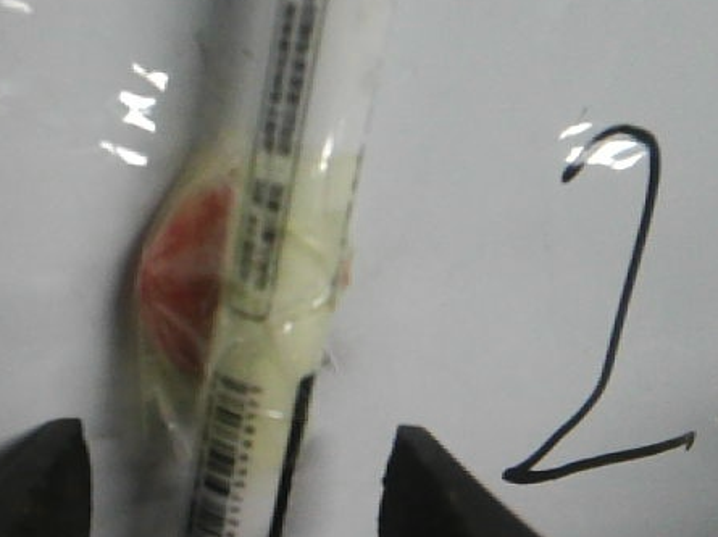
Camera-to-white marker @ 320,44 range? 9.7 centimeters
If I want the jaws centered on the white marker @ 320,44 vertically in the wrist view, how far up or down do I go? up: 6.2 centimeters
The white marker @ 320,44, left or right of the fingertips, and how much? right: 1.0 centimeters
